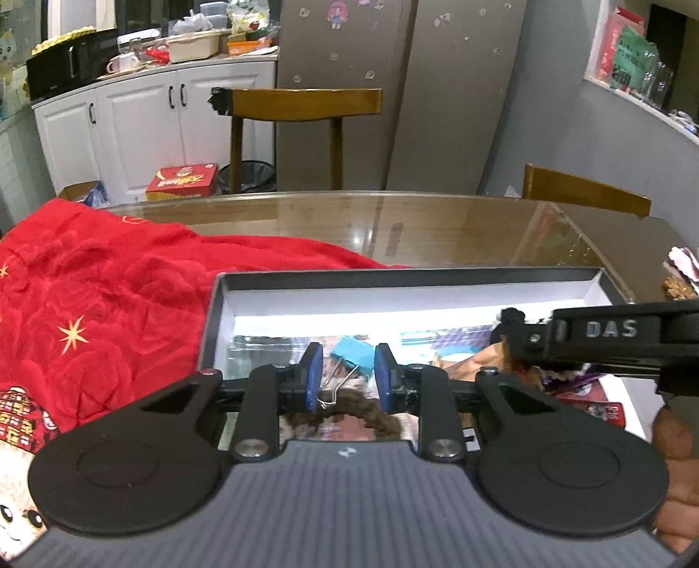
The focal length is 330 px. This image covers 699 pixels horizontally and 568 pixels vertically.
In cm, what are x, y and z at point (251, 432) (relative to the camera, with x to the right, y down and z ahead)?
(-2.2, 3.5, 6.5)

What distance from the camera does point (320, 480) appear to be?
0.168 feet

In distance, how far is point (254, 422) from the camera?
6.9cm

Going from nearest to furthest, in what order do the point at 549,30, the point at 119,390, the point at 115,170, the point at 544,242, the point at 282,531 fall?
the point at 282,531 → the point at 119,390 → the point at 544,242 → the point at 549,30 → the point at 115,170

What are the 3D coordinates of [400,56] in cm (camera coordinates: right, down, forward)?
(18.6, -79.0, 98.0)

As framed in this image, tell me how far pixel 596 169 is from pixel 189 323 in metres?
1.238

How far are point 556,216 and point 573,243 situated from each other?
0.072 metres

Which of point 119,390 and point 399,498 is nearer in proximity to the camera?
point 399,498

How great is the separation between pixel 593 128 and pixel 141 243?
128.3 centimetres

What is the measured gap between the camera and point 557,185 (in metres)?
0.538

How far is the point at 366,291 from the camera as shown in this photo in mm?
209

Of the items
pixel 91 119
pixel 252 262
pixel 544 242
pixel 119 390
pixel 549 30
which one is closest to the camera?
pixel 119 390

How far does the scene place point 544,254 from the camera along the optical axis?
1.107 ft

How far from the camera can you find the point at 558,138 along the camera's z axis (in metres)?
1.000

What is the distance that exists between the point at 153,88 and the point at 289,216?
4.629 feet

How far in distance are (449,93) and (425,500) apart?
136.0 centimetres

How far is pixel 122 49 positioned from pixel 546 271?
2.042 m

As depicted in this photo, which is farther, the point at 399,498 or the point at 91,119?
the point at 91,119

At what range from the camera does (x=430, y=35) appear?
930 mm

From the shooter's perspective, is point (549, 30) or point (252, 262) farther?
point (549, 30)

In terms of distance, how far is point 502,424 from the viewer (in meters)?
0.065

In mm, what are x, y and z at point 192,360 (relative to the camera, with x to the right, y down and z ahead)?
(-99, 53, 185)

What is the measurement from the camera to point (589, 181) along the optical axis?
587 mm
